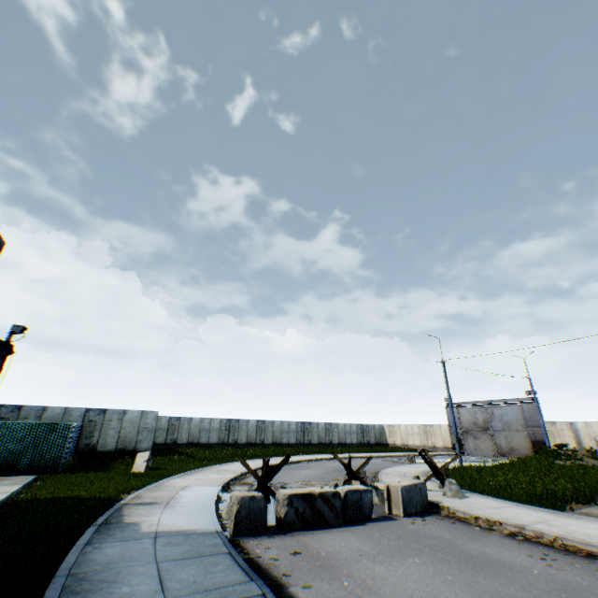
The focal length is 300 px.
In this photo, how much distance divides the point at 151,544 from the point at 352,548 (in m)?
4.37

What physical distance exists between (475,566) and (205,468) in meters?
16.1

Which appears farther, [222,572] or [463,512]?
[463,512]

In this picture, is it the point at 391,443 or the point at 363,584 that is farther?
the point at 391,443

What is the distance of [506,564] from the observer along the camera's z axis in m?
6.14

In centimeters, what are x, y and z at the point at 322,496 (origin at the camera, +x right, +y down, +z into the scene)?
(68, 567, 858)

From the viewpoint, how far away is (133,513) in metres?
8.44

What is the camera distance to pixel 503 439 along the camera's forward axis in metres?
34.6

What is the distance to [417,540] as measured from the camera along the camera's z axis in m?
7.42

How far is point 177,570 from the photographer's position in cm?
513

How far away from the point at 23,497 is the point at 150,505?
4582 millimetres

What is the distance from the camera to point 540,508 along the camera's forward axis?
10031mm

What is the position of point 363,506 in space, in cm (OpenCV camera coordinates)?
(194, 630, 905)

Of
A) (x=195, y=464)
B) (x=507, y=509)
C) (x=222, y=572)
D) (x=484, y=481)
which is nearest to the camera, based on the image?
(x=222, y=572)

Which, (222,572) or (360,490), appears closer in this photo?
(222,572)

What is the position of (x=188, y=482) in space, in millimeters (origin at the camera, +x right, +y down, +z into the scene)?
(-4962, 8227, 13398)

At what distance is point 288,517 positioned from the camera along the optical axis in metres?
8.03

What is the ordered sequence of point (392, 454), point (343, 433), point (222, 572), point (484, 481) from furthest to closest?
point (343, 433) > point (392, 454) > point (484, 481) > point (222, 572)

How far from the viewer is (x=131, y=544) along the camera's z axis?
6227 mm

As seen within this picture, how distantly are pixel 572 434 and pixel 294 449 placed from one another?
27948mm

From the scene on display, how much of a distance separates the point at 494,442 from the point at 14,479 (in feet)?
141

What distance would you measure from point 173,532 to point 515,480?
15.1 meters

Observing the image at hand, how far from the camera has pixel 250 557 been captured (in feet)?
20.4
